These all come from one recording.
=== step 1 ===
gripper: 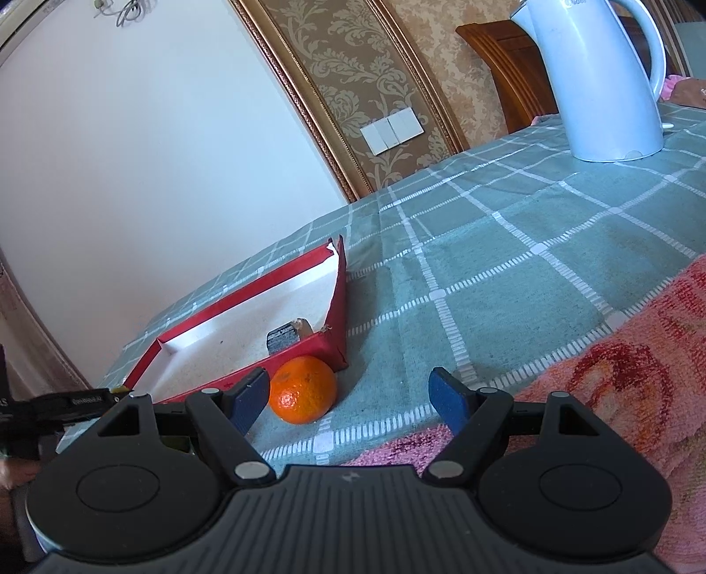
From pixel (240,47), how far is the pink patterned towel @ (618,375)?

~1.129 m.

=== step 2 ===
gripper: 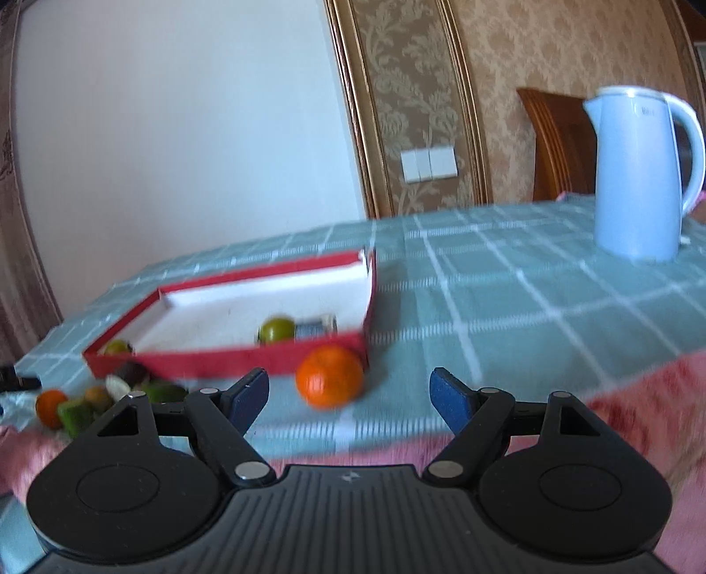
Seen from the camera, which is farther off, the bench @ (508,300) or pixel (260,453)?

The bench @ (508,300).

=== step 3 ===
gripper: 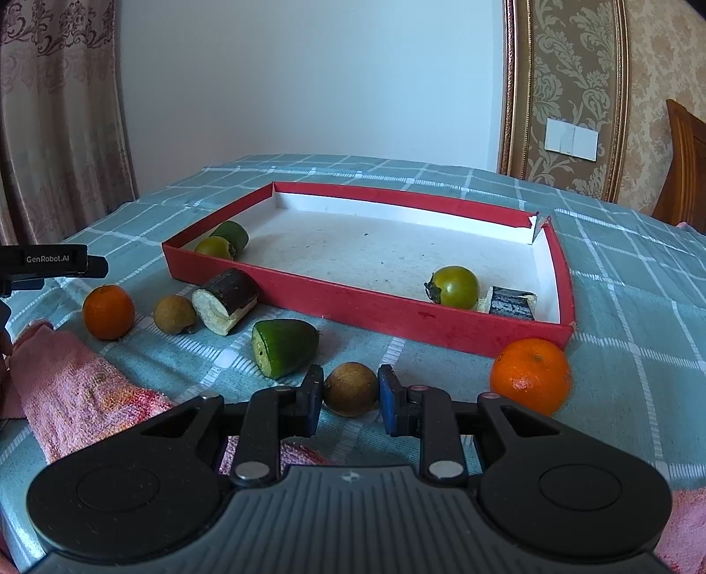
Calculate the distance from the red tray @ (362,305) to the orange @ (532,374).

~0.104 m.

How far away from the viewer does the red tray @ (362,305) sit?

~0.197 m.

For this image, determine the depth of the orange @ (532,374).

~0.135 m.

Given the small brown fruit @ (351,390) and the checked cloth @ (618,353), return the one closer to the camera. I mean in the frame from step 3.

The small brown fruit.

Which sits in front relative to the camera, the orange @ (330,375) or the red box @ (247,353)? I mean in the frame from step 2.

The orange.

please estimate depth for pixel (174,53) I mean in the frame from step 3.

~0.735 m.

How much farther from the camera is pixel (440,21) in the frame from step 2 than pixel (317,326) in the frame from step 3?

0.531 m.

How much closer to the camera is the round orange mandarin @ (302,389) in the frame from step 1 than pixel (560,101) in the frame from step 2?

0.698 m.

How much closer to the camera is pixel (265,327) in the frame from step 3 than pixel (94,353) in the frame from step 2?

0.121 m.

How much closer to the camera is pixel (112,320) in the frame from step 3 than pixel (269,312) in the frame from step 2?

0.177 m.

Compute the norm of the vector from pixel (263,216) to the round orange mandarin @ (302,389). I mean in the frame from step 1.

~0.858 m.

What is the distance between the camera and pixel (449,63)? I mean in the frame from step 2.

~0.806 m.

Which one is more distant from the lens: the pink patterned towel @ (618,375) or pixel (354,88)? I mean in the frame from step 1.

Pixel (354,88).

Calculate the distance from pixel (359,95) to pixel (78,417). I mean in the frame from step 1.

~0.946 m.

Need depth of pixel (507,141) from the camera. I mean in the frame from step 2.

~0.973 m.

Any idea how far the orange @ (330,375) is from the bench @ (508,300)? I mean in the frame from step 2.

~0.197 m.

